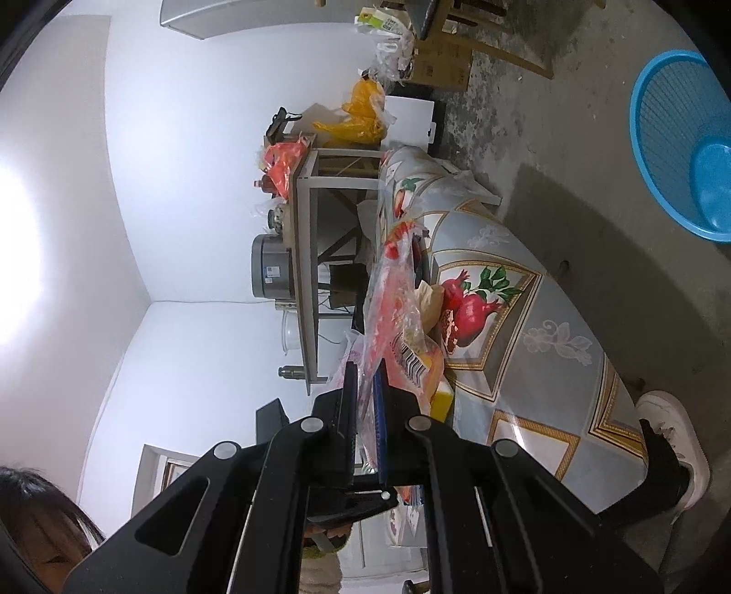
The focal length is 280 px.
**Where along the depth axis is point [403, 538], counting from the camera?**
That's 35.2 cm.

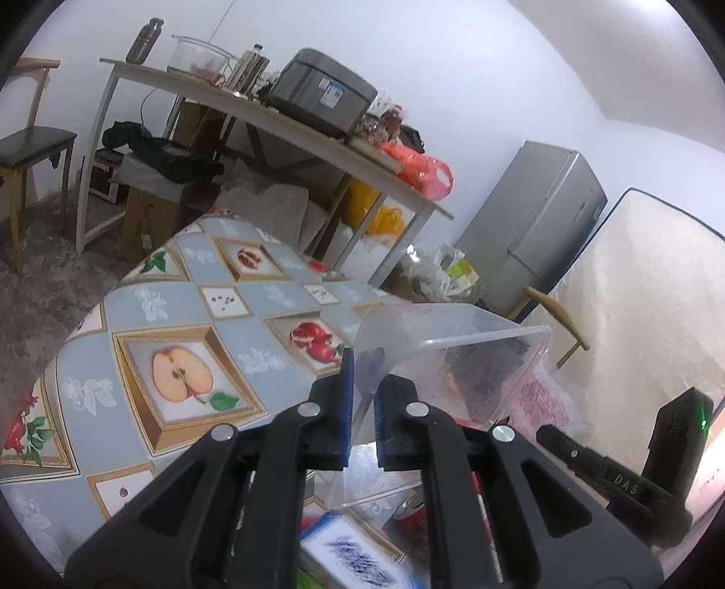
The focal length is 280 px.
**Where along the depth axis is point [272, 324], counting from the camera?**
That's 37.6 cm.

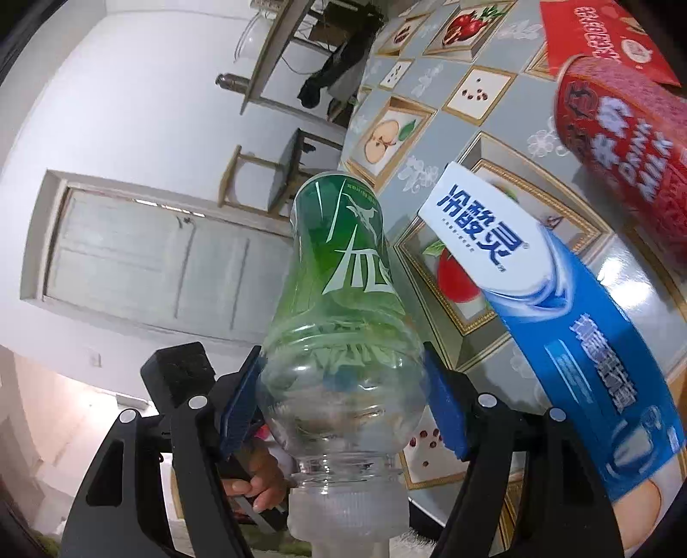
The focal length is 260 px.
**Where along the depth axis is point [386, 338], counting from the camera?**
That's 9.0 cm.

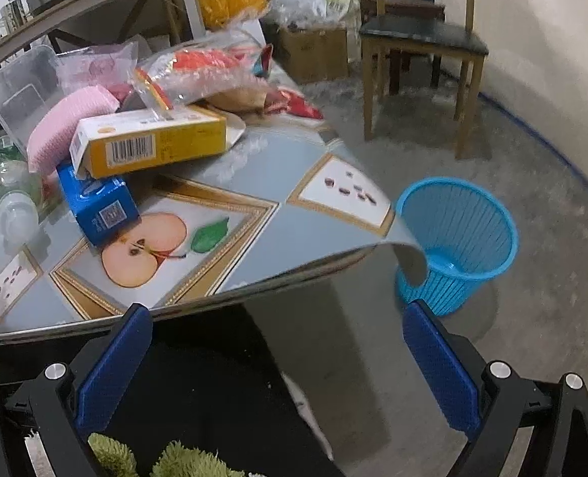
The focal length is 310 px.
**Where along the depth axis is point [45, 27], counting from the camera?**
That's 52.9 cm.

